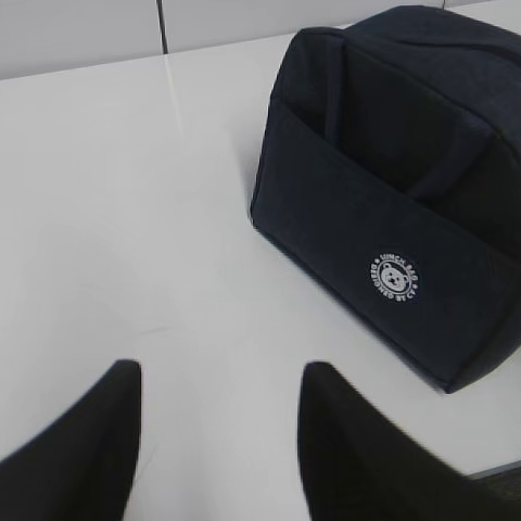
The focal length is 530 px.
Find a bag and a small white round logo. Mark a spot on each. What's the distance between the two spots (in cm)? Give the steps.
Bag: pixel (406, 185), depth ≈ 31.9 cm
Small white round logo: pixel (394, 276), depth ≈ 34.9 cm
Difference in the image plane ≈ 5.6 cm
Depth difference = 34.9 - 31.9 = 3.0 cm
Distance = √(difference in the image plane² + depth difference²) = √(5.6² + 3.0²) = 6.4 cm
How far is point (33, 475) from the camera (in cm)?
7.1
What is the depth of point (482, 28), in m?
0.322
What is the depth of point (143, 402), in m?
0.371
